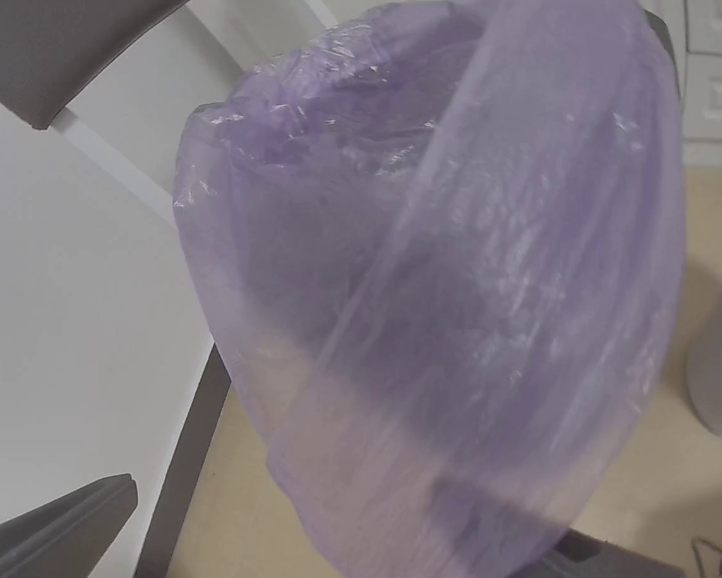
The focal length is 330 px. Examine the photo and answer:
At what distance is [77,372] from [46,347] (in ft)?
0.236

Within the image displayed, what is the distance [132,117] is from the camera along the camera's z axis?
1.773ft

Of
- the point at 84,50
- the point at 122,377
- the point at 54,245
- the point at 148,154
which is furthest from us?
the point at 148,154

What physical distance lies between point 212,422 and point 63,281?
1.498ft

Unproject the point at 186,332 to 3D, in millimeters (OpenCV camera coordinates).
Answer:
(-380, 92, 647)

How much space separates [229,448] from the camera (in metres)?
0.632

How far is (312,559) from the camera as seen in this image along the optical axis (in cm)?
44.5

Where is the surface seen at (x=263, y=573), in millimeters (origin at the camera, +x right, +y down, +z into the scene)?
(-150, 520, 447)

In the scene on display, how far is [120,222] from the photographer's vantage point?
0.525 m

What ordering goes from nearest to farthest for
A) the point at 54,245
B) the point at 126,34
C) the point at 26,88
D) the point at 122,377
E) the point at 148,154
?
the point at 26,88 < the point at 126,34 < the point at 54,245 < the point at 122,377 < the point at 148,154

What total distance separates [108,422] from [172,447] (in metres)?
0.163

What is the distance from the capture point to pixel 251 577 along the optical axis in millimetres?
447

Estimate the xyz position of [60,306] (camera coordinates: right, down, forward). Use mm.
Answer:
(-503, 18, 406)

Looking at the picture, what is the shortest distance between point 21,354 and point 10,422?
11.7 cm

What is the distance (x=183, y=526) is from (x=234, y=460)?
214 mm

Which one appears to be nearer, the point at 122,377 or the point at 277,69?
the point at 277,69

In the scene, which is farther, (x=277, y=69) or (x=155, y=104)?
(x=155, y=104)

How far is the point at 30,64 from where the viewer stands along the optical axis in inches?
6.29

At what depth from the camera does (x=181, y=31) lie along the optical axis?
0.627 m

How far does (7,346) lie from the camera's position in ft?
1.031

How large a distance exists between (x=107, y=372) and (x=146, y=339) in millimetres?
107

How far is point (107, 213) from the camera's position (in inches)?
19.74

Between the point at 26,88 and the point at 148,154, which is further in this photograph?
the point at 148,154
